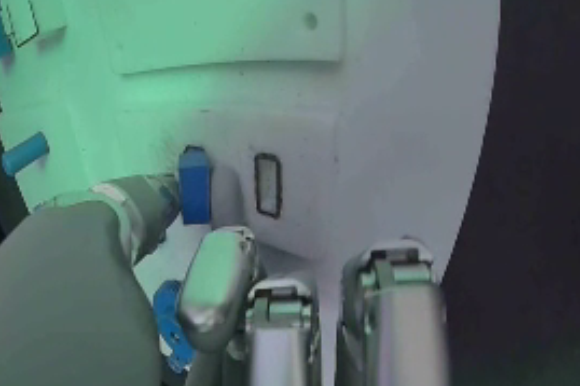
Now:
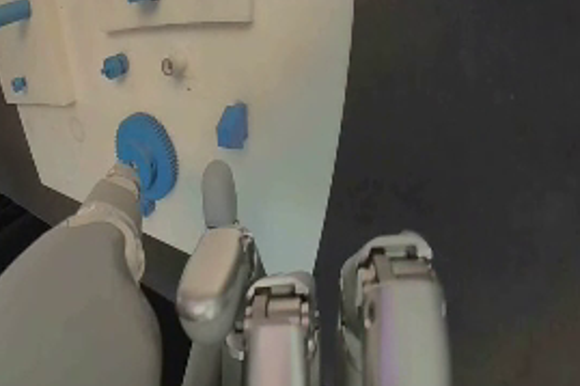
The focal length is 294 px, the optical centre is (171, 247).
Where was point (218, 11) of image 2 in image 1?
[283, 239]
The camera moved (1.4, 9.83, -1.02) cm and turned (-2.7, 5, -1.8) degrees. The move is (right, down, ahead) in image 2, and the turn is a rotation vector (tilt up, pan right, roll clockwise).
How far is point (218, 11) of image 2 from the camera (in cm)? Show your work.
Same point in image 1: (283, 239)
Lens distortion: too large to triangulate
Depth ≈ 14.3 cm
